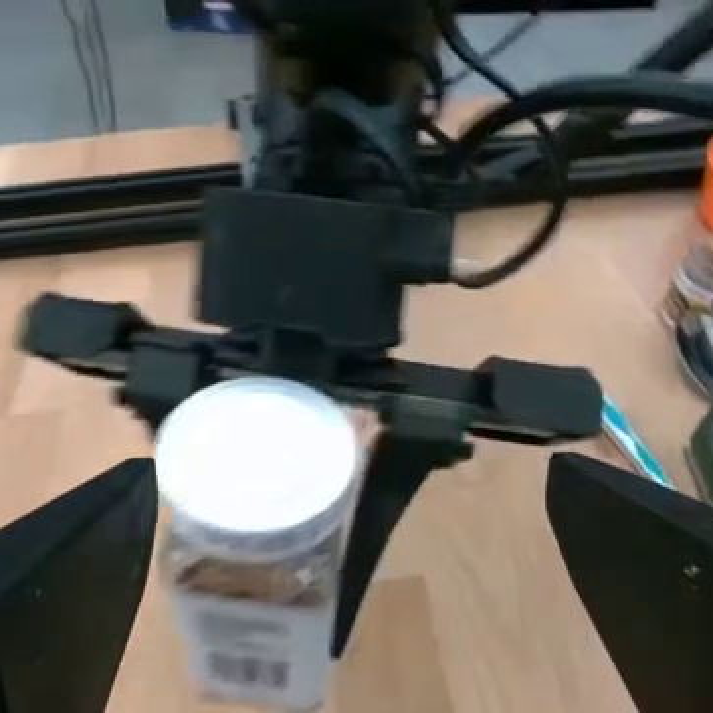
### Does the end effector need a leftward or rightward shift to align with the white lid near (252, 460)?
Left

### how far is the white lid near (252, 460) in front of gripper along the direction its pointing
0.9in

